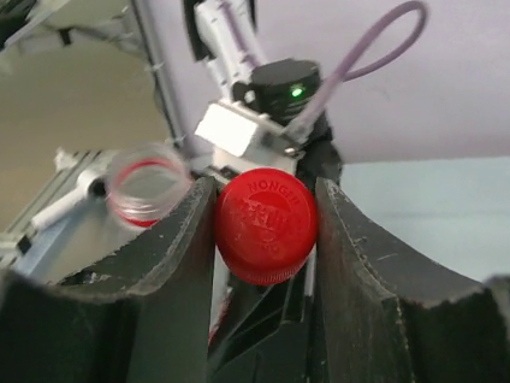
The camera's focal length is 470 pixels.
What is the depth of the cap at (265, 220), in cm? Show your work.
Actual size ≈ 3.3 cm
Edges: (265, 169), (265, 286)
Apparent size = 286 - 169 = 117 px
Depth = focal length · actual size / apparent size = 470 · 3.3 / 117 = 13.3 cm
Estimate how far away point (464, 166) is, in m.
0.84
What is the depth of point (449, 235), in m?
0.70
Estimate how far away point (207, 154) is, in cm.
101.3
